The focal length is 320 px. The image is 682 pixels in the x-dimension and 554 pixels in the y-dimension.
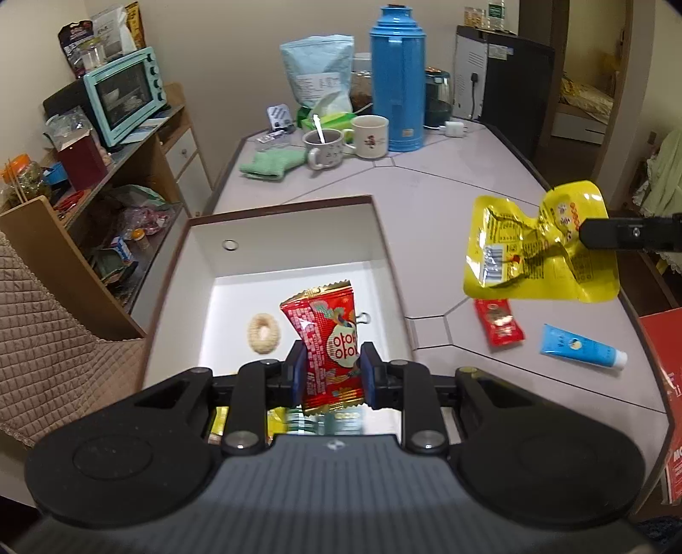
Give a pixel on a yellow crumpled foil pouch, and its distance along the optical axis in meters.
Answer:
[541, 242], 0.167 meters

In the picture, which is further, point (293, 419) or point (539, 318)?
point (539, 318)

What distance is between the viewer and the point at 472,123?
0.832 metres

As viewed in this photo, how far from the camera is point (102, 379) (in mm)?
687

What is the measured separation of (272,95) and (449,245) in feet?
3.612

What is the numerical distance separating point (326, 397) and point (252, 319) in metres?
0.270

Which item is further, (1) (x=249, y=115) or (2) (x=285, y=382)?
(1) (x=249, y=115)

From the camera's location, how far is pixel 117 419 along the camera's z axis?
0.055 m

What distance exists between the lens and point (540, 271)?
0.551 ft

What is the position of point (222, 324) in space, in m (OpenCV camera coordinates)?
(-0.154, 0.073, 0.409)

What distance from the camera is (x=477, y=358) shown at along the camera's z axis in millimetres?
351

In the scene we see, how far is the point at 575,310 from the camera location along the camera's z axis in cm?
37.7

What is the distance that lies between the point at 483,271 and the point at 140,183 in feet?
4.314

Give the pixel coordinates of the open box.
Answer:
[378,240]

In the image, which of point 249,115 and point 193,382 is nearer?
point 193,382

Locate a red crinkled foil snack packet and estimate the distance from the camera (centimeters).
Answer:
[327, 340], 14.6 centimeters

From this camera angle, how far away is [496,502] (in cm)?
3.9

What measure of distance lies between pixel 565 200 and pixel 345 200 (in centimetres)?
26.9

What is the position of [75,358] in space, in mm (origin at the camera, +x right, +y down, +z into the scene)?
(-767, 257, 674)

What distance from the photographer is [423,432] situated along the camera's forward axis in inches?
2.45
